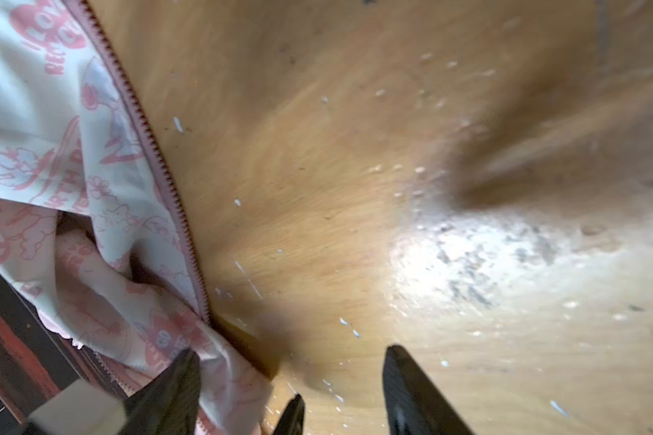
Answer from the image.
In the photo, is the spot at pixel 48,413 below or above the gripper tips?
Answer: The spot at pixel 48,413 appears below the gripper tips in the photo.
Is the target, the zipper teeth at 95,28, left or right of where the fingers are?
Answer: That's left.
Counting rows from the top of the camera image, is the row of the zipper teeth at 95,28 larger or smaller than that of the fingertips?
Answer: The row number is smaller for the zipper teeth at 95,28.
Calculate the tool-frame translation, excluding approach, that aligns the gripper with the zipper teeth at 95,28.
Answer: You'd move 3.6 in to the left and 2.8 in up.
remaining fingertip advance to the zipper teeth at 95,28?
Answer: Close to 4.6 in.
